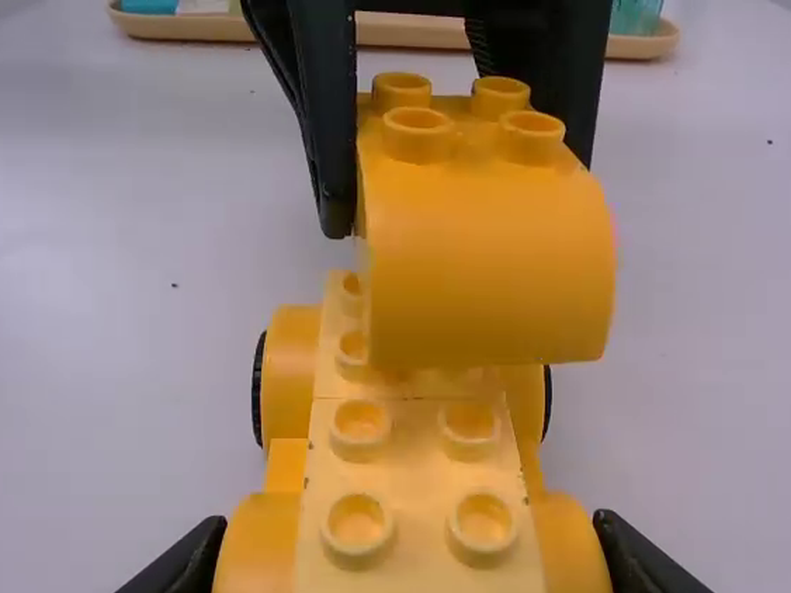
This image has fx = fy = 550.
The sideways correction needed to align the end effector with the black wheel at (256, 394) is 3 cm left.
The gripper's vertical error to the black wheel at (256, 394), expressed in its own frame, is 2 cm up.
Moving straight along its axis, the tool tip reaches the level of the black wheel at (256, 394) after 2 cm.
